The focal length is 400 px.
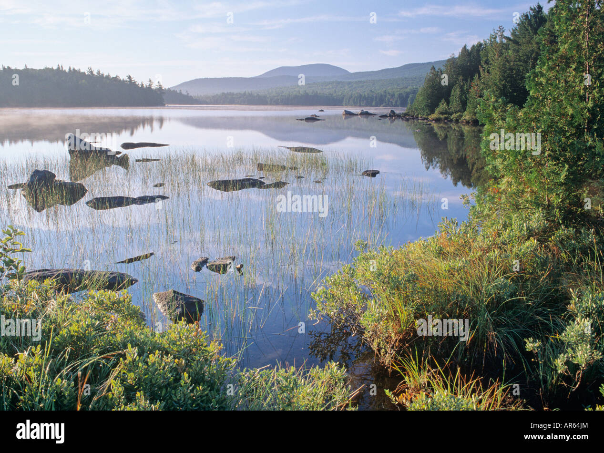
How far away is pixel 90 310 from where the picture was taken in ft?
13.7

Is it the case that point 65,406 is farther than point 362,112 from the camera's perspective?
No

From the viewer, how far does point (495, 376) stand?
4393mm

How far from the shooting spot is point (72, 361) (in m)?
3.39

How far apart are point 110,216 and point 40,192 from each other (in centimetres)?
355

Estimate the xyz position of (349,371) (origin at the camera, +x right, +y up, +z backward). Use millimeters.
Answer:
(542, -1651, -4605)

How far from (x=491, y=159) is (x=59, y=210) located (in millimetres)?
10893

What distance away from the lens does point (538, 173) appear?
261 inches

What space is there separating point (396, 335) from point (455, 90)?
5394 cm

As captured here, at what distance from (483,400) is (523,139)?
5.01m

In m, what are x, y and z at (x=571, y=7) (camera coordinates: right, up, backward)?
(4.48, 3.63, -6.72)

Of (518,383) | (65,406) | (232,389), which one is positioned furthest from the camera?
(518,383)

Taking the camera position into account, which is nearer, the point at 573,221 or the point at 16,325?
the point at 16,325

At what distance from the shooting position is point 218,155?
19.3m

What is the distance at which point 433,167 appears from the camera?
1911 cm

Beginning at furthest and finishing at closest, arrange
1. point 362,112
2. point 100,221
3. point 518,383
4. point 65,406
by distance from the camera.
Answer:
point 362,112 > point 100,221 > point 518,383 > point 65,406

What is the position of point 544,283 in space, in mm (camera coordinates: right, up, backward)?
(3127, -734, -5217)

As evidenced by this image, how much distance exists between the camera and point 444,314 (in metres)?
4.96

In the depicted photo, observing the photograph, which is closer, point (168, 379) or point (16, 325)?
point (168, 379)

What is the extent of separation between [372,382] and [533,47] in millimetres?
48613

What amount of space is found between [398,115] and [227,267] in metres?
66.9

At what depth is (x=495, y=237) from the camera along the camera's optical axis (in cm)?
642

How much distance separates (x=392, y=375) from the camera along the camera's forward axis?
4.53 meters
